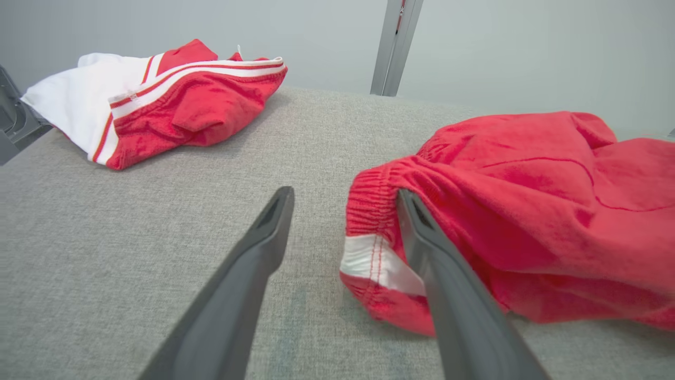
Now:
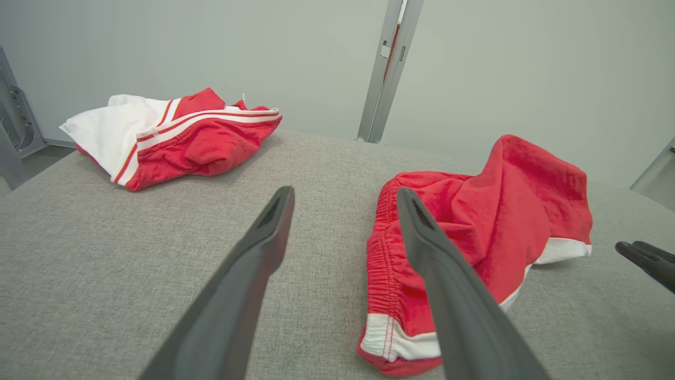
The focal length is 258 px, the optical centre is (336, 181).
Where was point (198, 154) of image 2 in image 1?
[188, 119]
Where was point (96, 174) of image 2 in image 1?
[73, 153]
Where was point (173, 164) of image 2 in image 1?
[160, 134]
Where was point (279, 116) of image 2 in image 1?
[284, 67]
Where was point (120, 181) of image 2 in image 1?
[99, 160]
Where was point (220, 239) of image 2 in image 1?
[227, 225]
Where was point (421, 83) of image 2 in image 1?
[442, 24]
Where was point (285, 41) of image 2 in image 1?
out of view
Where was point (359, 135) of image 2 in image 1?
[373, 87]
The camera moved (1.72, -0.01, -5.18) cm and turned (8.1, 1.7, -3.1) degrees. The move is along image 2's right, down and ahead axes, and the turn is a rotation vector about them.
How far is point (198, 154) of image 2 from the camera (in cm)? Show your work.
In image 1: (188, 119)
Lens distortion: small
With the camera's turn undone = (188, 119) rotated by (-8.1, -1.7, 3.1) degrees = (184, 148)
Parallax in x = 184 − 198 = -14 px
Pixels from centre = 184 − 336 = -152 px
Depth = (focal length × move right − pixels from centre × move ahead) ÷ parallax = (258 × 1.72 − (-152) × (-5.18)) ÷ (-14) = (443.76 − 787.36) ÷ (-14) = -343.6 ÷ (-14) = 24.5 cm
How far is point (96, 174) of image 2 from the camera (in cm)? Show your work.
In image 1: (73, 153)
Lens distortion: too large to triangulate
Estimated depth ≈ 26.5 cm
